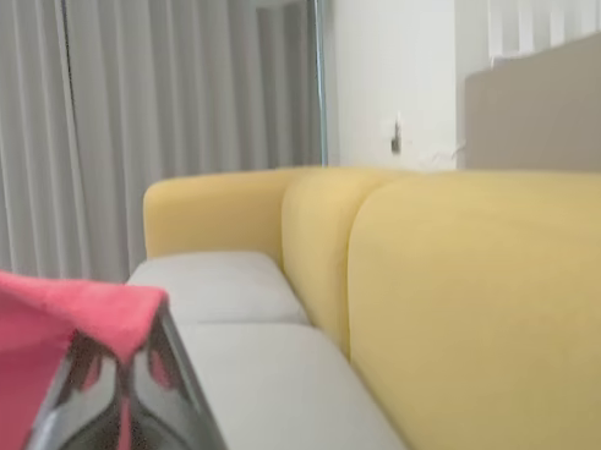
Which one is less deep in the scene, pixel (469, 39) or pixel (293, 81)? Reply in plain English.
Between pixel (293, 81) and pixel (469, 39), the nearer to the camera turns out to be pixel (469, 39).

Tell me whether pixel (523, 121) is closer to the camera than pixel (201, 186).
Yes.

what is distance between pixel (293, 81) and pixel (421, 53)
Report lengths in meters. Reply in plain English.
Straight-line distance, pixel (293, 81) to pixel (421, 53): 1.7 meters.

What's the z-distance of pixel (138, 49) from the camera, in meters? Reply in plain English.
From where the picture was taken, pixel (138, 49) is about 3.4 meters away.

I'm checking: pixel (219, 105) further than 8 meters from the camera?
No.

